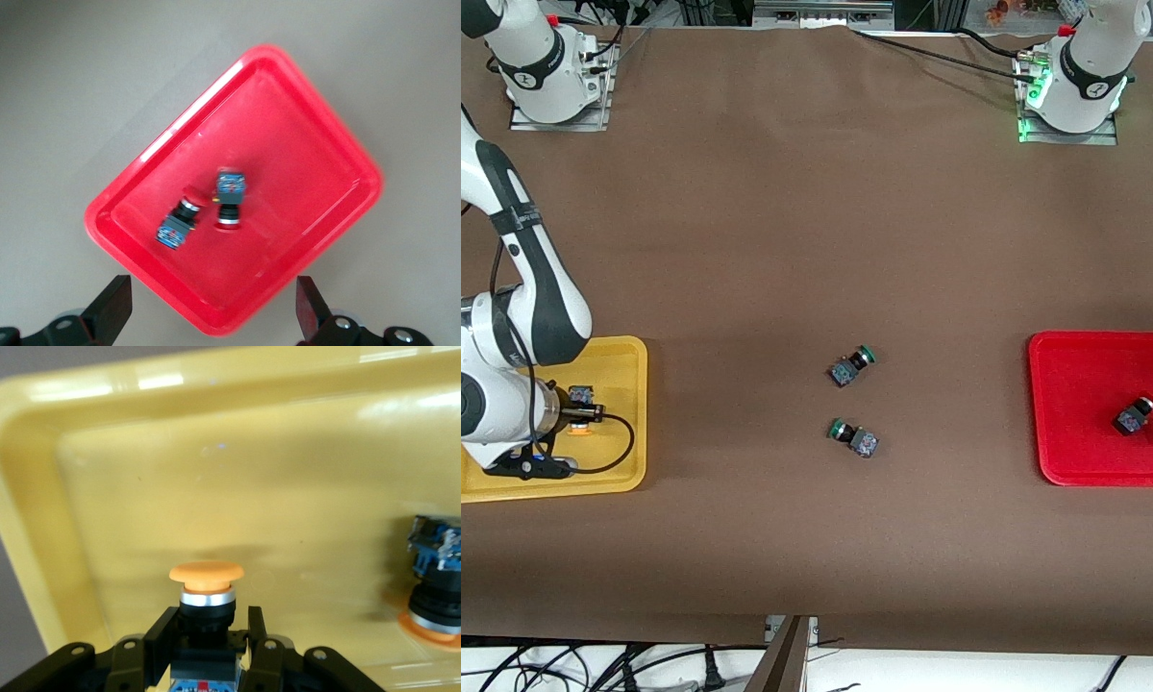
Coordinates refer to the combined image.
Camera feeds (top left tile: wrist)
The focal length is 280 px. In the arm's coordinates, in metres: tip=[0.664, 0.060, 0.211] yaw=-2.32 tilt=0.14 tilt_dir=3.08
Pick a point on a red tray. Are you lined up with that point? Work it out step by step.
Red tray: at (288, 137)
Going straight down, the gripper lands at: (211, 191)
Offset right in the picture ≈ 0.107 m
Offset up in the picture ≈ 0.071 m
Picture right, in the arm's axes = (cos(yaw), sin(yaw)) = (cos(-2.32), sin(-2.32)) = (-0.681, -0.732)
Picture up, in the arm's axes = (-sin(yaw), cos(yaw)) = (0.732, -0.681)
Move = offset right · picture right + offset up · picture up = 0.107 · (-0.681, -0.732) + 0.071 · (0.732, -0.681) = (-0.021, -0.127) m
Goal = tip + move = (0.664, 0.060) + (-0.021, -0.127) = (0.643, -0.067) m
Length of the move = √((-0.021)² + (-0.127)²) = 0.129 m
Lined up (within 0.02 m)? 0.129 ≥ 0.02, so no
